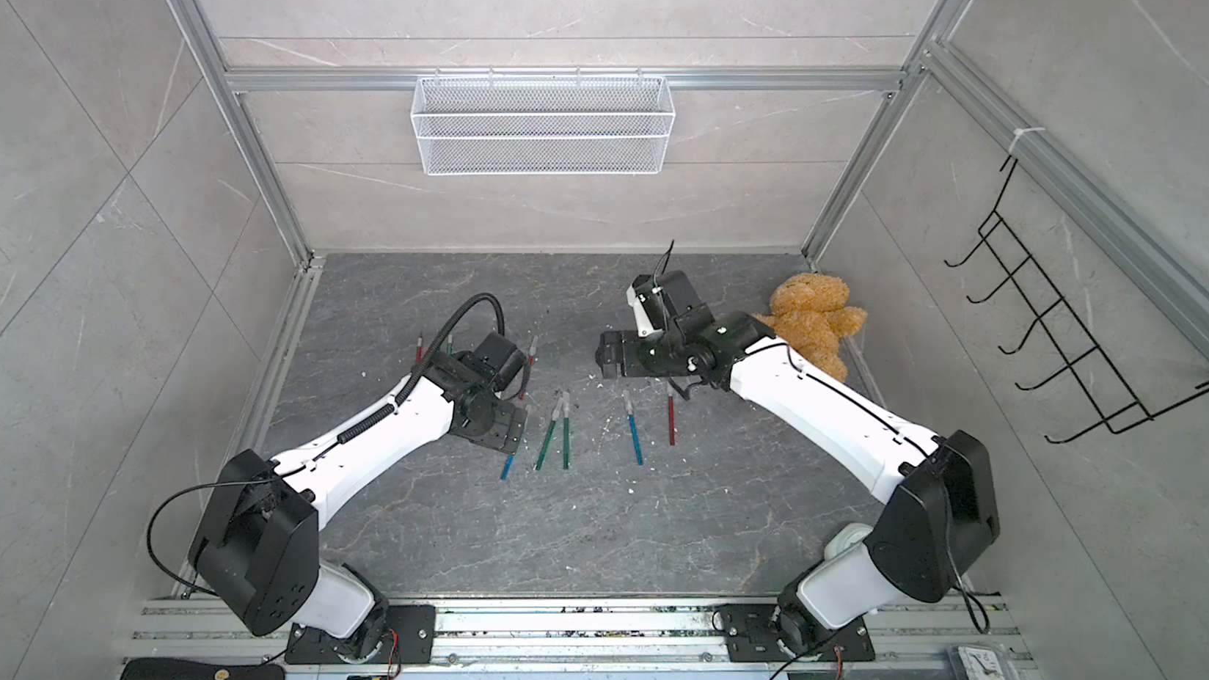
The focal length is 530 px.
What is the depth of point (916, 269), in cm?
96.6
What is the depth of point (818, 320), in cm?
99.6
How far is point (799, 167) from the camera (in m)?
1.105
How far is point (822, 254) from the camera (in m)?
1.260
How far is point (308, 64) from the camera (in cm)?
92.4
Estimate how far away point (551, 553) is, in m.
0.824
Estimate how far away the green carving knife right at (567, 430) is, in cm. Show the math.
Real size ≈ 13.8 cm
Edge pixels: (567, 392), (567, 469)
Size in the image = 469 − 392 = 77 px
Distance = focal length × real size / size in the image = 530 × 13.8 / 77 = 95.0 cm
